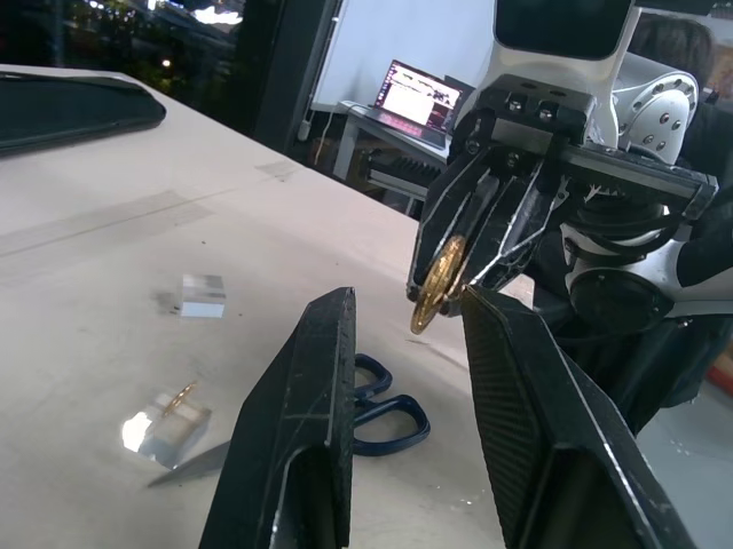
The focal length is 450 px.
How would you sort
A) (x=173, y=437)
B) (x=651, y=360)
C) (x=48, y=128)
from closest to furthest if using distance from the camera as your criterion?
(x=173, y=437) → (x=48, y=128) → (x=651, y=360)

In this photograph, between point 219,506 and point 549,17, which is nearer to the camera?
point 219,506

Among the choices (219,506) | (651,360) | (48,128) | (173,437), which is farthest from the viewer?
(651,360)

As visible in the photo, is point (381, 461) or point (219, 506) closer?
point (219, 506)

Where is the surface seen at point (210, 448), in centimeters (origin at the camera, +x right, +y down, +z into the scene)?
(-8.1, 9.0, 23.5)

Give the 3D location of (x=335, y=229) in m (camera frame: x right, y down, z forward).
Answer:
(-0.037, -0.054, 0.537)

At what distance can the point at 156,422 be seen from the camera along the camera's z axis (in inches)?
9.21

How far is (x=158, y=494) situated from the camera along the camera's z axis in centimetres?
20.8

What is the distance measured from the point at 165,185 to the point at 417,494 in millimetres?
386

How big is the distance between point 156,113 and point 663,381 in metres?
1.01

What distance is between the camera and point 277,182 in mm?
600

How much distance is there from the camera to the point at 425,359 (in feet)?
1.22

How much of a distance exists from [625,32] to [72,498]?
27.3cm

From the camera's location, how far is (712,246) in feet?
0.96

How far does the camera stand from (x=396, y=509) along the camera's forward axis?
247 millimetres

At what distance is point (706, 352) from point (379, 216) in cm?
71.6

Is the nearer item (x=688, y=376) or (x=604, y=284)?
(x=604, y=284)

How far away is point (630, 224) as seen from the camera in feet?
0.80

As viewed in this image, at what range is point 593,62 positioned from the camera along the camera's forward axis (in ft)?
0.49

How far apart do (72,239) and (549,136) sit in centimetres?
34.4

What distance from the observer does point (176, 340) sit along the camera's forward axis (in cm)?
29.4

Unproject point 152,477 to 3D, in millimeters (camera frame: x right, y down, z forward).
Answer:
(-101, 96, 214)

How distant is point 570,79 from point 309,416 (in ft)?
0.50
